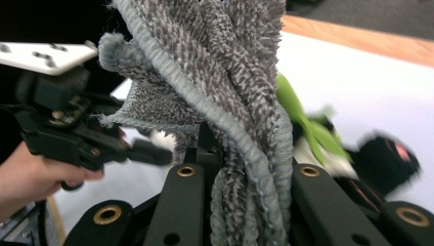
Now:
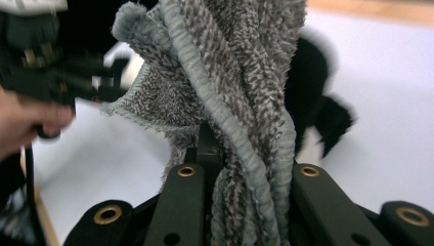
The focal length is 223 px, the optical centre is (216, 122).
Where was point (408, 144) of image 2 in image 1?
out of view
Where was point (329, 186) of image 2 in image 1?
on the gripper
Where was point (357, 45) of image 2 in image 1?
[396, 92]
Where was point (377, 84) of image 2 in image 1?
[419, 138]
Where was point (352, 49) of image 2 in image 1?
[390, 96]
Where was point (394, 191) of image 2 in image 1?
out of view
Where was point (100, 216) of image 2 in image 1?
on the gripper
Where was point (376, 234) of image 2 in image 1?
on the gripper
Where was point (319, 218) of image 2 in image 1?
on the gripper
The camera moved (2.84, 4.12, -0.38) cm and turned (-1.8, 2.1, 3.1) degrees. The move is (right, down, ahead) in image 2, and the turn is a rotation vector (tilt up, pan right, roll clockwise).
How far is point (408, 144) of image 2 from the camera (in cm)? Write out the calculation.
In image 1: out of view, so can't triangulate
Depth ≈ 21.2 cm
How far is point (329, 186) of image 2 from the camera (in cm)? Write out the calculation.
In image 1: it moves with the camera, so can't triangulate
Depth ≈ 6.7 cm
